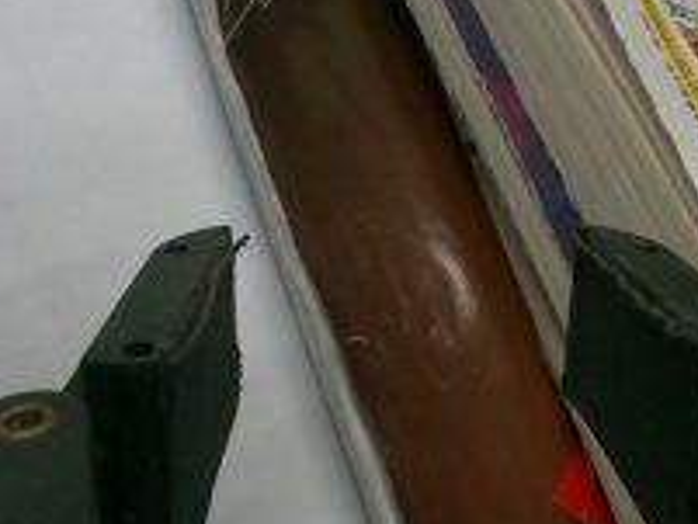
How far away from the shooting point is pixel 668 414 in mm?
79

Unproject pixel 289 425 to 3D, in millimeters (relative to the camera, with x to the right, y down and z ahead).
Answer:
(-12, 32, 150)

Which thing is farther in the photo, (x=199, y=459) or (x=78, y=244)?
(x=78, y=244)

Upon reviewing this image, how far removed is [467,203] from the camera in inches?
7.73

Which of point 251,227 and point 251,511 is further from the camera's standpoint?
point 251,227

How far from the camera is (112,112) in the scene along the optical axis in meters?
0.175

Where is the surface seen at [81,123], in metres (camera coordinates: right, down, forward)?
(-0.061, -0.032, 0.170)

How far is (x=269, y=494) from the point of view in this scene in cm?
14.2

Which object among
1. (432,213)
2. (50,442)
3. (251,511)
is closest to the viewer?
(50,442)

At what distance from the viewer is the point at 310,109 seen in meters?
0.192

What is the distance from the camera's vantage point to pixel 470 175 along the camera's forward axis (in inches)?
7.96

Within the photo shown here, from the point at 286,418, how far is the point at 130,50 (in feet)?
0.334

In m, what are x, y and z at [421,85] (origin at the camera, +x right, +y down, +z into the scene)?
(0.021, -0.051, 0.215)

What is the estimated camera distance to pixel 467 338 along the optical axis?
6.78 inches

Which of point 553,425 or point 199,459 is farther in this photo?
point 553,425

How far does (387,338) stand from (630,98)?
0.079 meters

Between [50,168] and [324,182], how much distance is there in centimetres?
6.2

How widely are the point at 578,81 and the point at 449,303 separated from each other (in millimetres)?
63

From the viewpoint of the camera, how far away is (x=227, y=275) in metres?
0.095

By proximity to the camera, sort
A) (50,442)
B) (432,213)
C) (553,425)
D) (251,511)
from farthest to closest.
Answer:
(432,213)
(553,425)
(251,511)
(50,442)

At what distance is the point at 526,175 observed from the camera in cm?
18.0
